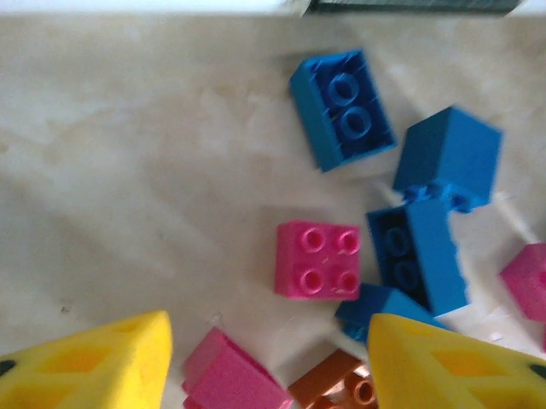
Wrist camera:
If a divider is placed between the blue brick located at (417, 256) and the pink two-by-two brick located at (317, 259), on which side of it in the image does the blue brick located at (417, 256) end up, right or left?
right
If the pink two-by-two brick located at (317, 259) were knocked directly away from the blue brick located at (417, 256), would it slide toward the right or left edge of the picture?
left
